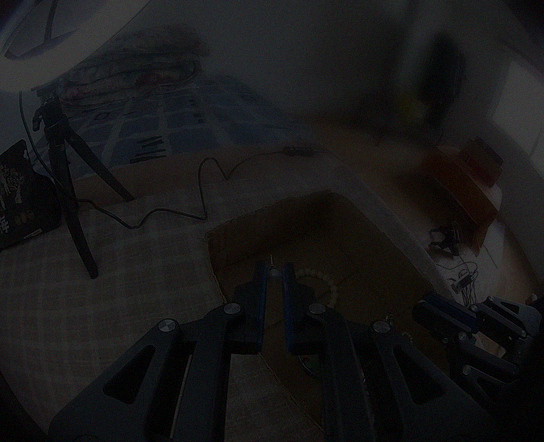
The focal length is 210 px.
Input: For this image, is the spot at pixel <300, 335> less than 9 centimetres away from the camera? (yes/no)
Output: yes
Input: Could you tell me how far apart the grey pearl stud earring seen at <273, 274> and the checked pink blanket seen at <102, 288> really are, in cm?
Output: 19.8 centimetres
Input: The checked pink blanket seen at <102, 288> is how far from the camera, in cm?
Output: 16.2 centimetres
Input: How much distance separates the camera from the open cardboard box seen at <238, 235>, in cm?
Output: 19.9 centimetres
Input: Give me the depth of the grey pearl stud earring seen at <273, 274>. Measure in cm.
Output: 12.5 centimetres
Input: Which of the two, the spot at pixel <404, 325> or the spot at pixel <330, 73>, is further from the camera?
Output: the spot at pixel <330, 73>
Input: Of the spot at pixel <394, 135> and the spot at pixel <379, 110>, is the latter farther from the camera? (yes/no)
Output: no
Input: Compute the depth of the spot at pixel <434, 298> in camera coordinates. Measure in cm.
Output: 11.4 centimetres
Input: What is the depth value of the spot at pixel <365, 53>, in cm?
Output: 131.8 centimetres
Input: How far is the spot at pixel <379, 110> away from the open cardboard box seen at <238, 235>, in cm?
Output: 196.6 centimetres
